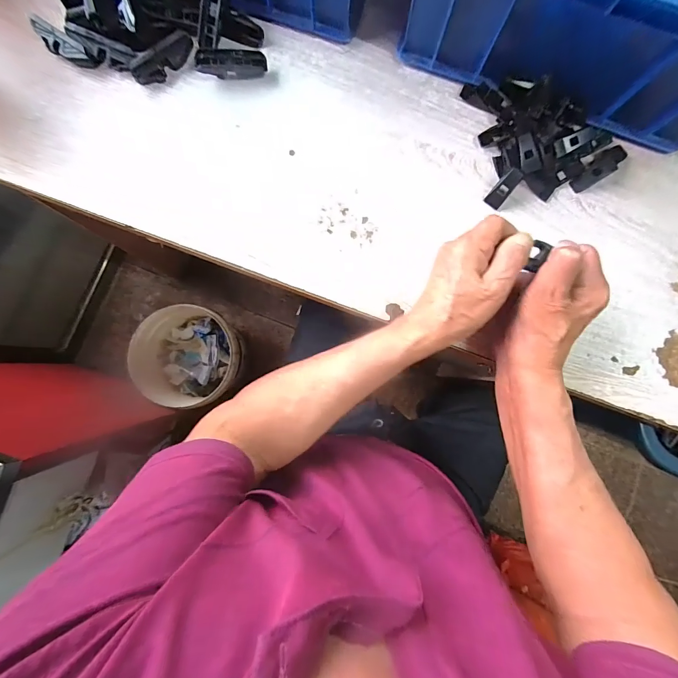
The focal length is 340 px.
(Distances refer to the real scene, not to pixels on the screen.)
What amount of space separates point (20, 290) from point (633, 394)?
1.60m

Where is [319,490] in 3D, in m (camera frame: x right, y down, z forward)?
(-0.019, 0.143, 0.317)

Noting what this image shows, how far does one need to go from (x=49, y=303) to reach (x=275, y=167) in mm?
1335

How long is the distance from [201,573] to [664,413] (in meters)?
0.45

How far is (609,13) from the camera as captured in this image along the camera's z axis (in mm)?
274

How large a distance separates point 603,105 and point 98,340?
1293 mm

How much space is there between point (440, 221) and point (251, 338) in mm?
856

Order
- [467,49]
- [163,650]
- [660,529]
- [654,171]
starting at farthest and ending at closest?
1. [660,529]
2. [654,171]
3. [467,49]
4. [163,650]

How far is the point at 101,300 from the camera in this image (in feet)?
3.55

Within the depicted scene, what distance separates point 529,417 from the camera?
0.950ft

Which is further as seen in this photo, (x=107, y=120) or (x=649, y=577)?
(x=107, y=120)

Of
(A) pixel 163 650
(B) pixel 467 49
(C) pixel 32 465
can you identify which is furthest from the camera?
(C) pixel 32 465

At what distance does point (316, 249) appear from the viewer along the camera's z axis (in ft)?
1.20

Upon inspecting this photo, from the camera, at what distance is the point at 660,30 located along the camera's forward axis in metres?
0.28

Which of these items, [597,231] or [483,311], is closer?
[483,311]

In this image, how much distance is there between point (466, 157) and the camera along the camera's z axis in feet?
1.22

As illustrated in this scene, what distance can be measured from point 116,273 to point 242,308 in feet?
1.43

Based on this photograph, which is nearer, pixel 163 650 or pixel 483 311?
pixel 163 650

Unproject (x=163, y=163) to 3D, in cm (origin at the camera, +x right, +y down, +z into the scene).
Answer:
(-19.3, -19.4, 37.1)

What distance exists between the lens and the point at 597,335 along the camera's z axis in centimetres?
35.7

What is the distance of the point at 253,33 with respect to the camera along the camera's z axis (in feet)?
1.20

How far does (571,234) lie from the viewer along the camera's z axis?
14.32 inches

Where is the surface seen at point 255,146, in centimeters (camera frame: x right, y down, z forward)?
(-9.2, -21.2, 37.0)
